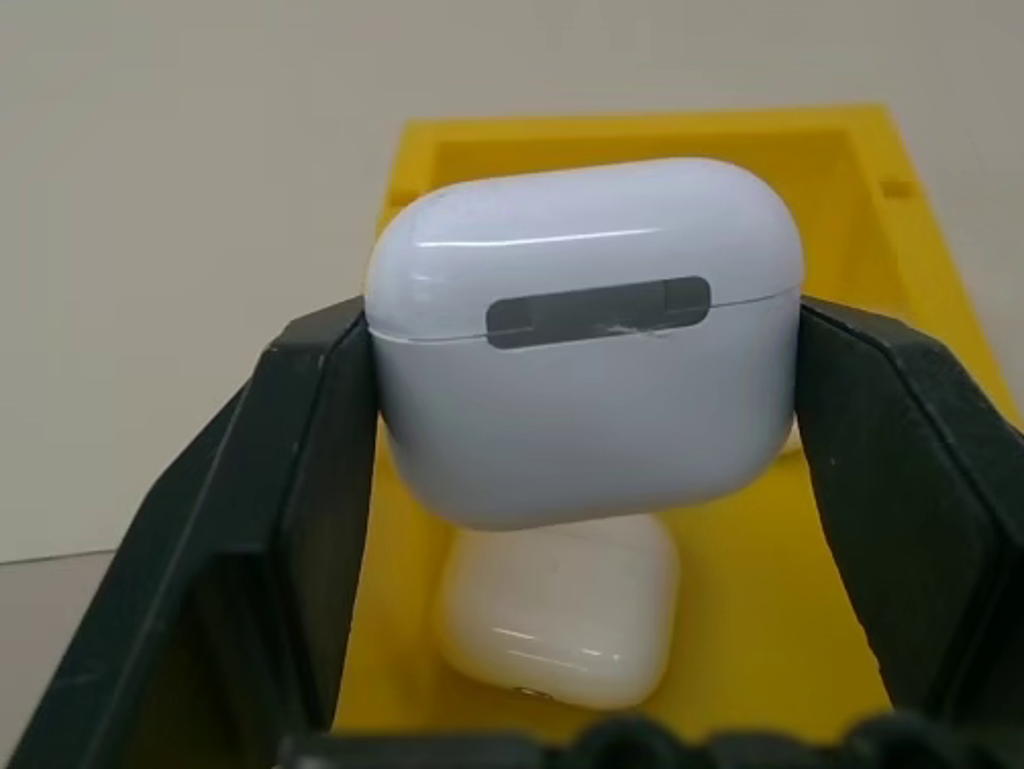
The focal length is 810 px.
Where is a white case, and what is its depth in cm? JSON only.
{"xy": [582, 335], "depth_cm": 8.7}
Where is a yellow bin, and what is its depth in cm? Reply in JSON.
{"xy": [865, 180], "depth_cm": 16.8}
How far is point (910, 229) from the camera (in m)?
0.159
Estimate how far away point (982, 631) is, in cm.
6.2
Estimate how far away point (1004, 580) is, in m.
0.060
